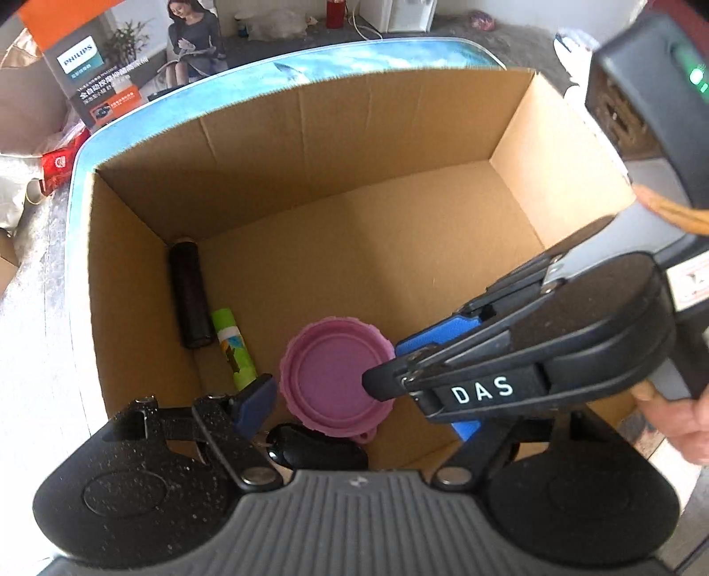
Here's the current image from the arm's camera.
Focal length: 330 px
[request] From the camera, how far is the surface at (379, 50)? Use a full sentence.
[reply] The z-distance from the camera to the surface at (379, 50) is 14 inches.
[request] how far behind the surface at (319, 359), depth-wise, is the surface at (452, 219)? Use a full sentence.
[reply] Relative to the surface at (319, 359), the surface at (452, 219) is further back by 3 inches.
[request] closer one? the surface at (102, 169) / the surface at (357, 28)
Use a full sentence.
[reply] Of the two, the surface at (102, 169) and the surface at (357, 28), the one nearest the camera is the surface at (102, 169).
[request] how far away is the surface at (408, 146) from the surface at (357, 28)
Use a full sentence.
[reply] The vector from the surface at (357, 28) to the surface at (408, 146) has a length of 55 inches.
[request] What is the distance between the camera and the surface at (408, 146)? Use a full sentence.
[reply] The camera is separated from the surface at (408, 146) by 9 inches.
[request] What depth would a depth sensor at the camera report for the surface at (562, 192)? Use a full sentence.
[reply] The surface at (562, 192) lies at roughly 9 inches from the camera.
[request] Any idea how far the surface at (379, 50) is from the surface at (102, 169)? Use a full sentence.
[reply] The surface at (379, 50) and the surface at (102, 169) are 15 inches apart.
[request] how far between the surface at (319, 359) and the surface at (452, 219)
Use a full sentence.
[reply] Measured point to point, the surface at (319, 359) and the surface at (452, 219) are 6 inches apart.
